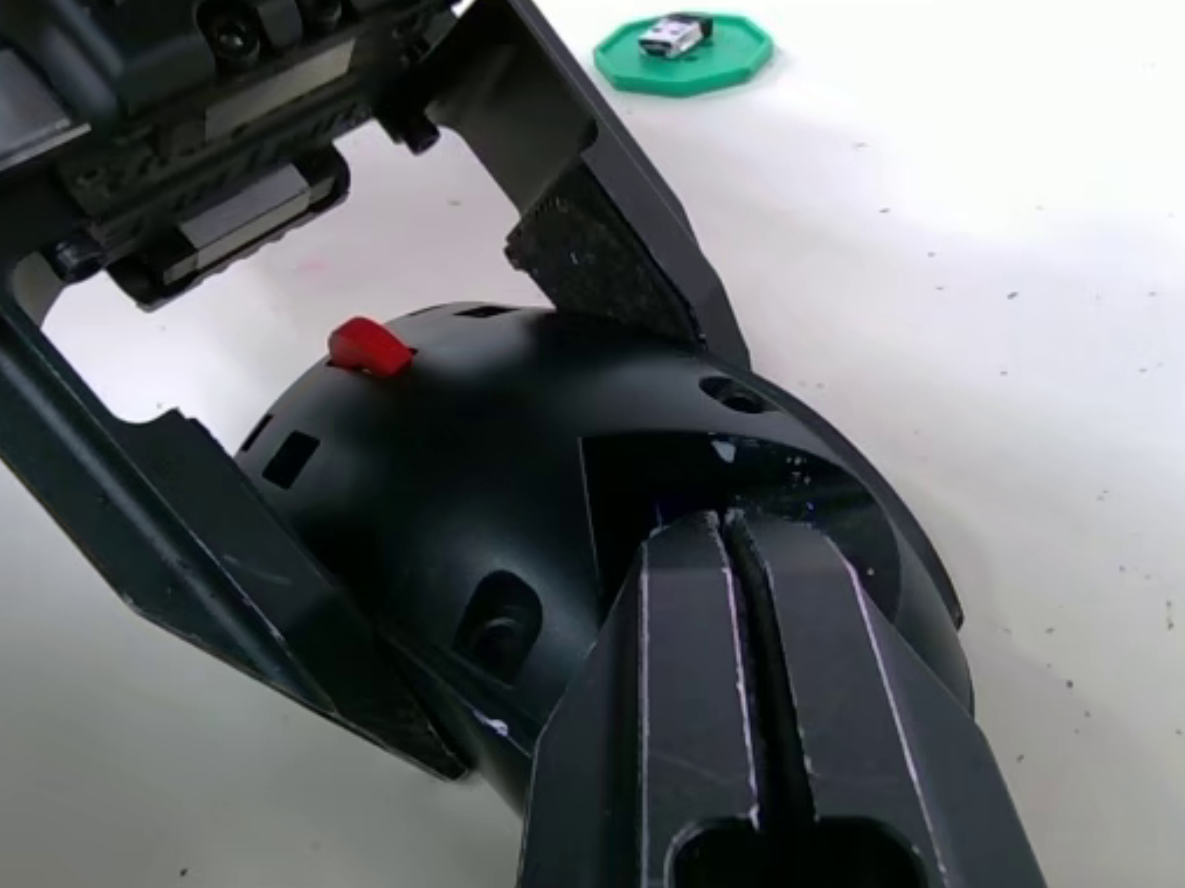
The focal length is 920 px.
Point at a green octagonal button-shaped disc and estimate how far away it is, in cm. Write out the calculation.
Position in the image: (730, 59)
Opposite edges: (594, 62), (772, 50)
Apparent span = sqrt((772 - 594)**2 + (62 - 50)**2) = 178 px
True span ~ 5.2 cm
Depth = focal length * true span / apparent span = 920 * 5.2 / 178 = 26.9 cm
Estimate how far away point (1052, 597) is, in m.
0.134
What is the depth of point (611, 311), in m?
0.140
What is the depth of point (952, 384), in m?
0.166
